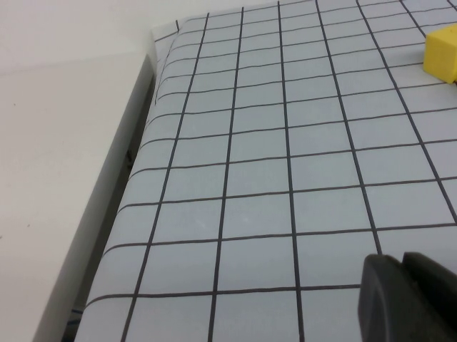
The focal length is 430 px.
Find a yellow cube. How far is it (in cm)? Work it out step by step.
Position in the image: (443, 53)
Edge pixels: (439, 29), (439, 79)
Size in the image = 79 - 29 = 50 px
Physical size ≈ 4.2 cm
Depth = focal length · physical size / size in the image = 430 · 4.2 / 50 = 36.1 cm
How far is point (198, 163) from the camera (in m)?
0.351
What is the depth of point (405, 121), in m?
0.347
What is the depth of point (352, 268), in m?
0.248
